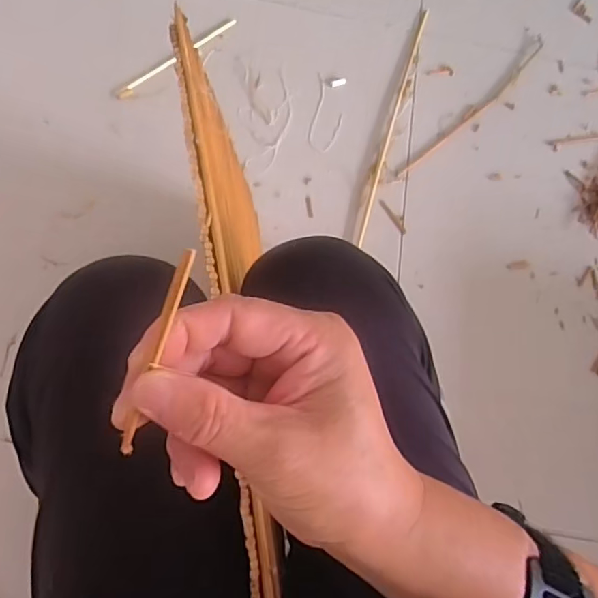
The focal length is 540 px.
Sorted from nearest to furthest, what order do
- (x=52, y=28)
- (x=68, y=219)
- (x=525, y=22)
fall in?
(x=68, y=219), (x=52, y=28), (x=525, y=22)

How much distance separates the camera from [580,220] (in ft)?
2.832

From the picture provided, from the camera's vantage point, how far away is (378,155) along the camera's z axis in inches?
33.78

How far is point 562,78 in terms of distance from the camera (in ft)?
3.058

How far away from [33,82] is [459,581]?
0.880 metres

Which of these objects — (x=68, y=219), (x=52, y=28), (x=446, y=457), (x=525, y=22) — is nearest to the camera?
(x=446, y=457)

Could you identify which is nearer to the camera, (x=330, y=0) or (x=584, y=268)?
(x=584, y=268)

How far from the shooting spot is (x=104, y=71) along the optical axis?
0.842 meters

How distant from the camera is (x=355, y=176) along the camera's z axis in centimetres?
84.3

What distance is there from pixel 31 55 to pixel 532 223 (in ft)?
2.730

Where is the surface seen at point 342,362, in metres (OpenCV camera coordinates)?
(0.016, 0.023, 0.200)

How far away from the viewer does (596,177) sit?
884mm

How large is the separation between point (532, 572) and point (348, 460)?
108mm

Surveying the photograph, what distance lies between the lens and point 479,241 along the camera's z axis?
2.779 feet

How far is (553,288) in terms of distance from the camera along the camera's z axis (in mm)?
838

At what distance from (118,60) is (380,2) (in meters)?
0.468

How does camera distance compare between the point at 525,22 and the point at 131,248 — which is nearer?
the point at 131,248

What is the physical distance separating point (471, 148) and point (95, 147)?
0.597 metres

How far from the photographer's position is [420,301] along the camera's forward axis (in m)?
0.815

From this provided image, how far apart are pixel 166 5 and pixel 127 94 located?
0.685 feet

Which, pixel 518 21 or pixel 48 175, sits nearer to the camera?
pixel 48 175

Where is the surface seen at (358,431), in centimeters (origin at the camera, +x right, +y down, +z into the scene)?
(2.1, 4.7, 19.5)

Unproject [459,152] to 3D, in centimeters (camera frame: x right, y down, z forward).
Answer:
(26.1, -23.9, 88.1)
